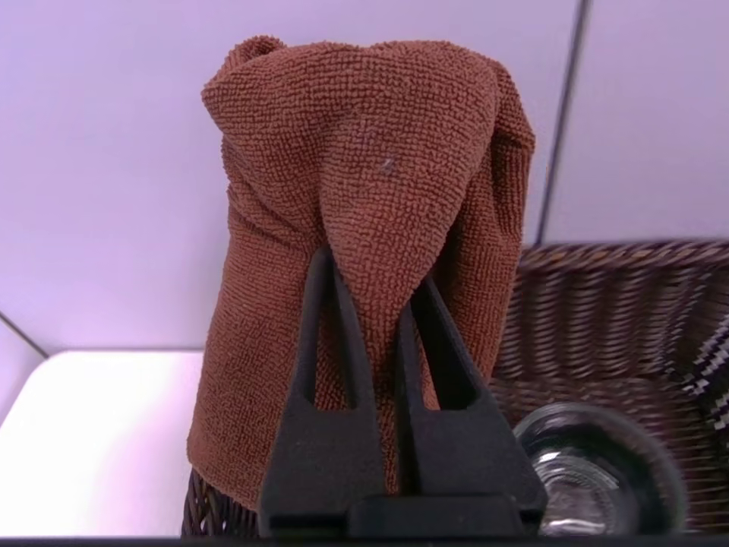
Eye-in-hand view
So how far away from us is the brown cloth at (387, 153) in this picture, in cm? It's 9.9 cm away.
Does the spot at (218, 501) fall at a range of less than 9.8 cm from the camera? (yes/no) No.
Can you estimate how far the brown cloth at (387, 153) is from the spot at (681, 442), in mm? ~286 mm
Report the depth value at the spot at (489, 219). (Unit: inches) Approximately 5.2 in.
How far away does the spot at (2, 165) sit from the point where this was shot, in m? It's 0.260 m away.
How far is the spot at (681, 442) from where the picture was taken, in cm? The spot at (681, 442) sits about 29.0 cm away.
